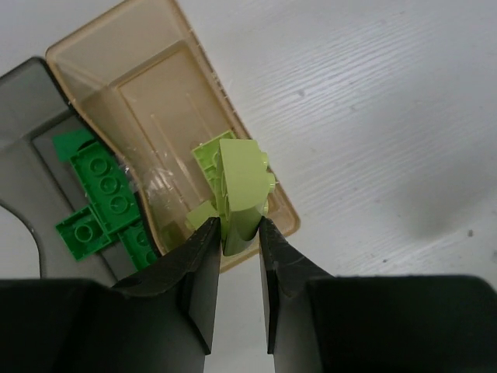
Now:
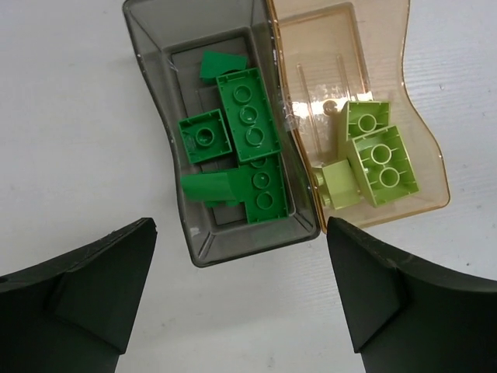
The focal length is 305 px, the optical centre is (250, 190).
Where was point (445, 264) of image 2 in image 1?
[361, 267]
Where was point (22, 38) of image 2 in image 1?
out of view
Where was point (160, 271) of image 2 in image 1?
hidden
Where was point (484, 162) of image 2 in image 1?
[369, 155]
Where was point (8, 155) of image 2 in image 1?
out of view
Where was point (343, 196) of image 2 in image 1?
hidden
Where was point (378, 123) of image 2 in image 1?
hidden
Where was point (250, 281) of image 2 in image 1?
hidden
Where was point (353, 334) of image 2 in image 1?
on the gripper
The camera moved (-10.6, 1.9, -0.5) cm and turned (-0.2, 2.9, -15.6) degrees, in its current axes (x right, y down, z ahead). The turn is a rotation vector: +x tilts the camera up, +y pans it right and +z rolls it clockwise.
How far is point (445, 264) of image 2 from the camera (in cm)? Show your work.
Match in image 1: (361, 267)
Lens distortion: small
Without the rotation = (361, 267) rotated by (0.2, -2.9, 15.6) degrees = (320, 289)
Shift in x = 320 - 445 = -125 px
Pixels from centre = 320 - 250 = 70 px
Depth = (focal length * move right - pixels from centre * move ahead) / shift = (305 * (-10.6) - 70 * (-0.5)) / (-125) = (-3233 - (-35)) / (-125) = -3198 / (-125) = 25.6 cm
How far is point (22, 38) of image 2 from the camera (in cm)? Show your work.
Match in image 1: out of view, so can't triangulate
Depth by eye ≈ 23.3 cm
